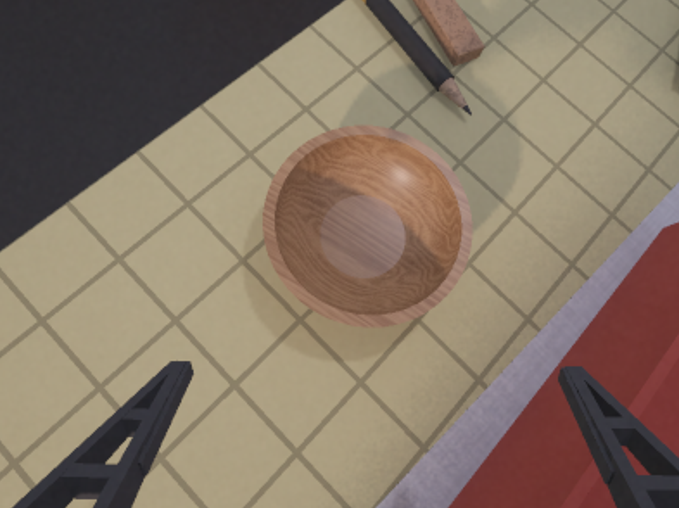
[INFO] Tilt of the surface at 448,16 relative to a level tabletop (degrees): 1
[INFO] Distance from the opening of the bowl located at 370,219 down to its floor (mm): 27
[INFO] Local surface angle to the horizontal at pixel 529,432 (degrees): 90
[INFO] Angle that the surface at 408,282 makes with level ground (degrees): 43
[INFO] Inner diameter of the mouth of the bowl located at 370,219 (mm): 83
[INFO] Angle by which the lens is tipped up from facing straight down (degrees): 14
